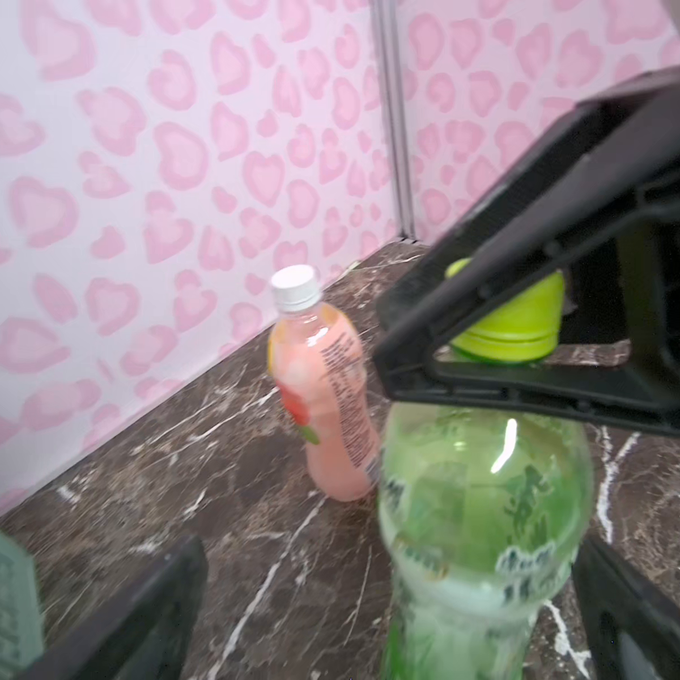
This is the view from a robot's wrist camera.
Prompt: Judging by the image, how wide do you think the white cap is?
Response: About 1 in

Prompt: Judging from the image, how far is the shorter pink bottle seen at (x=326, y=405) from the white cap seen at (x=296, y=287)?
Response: About 3 in

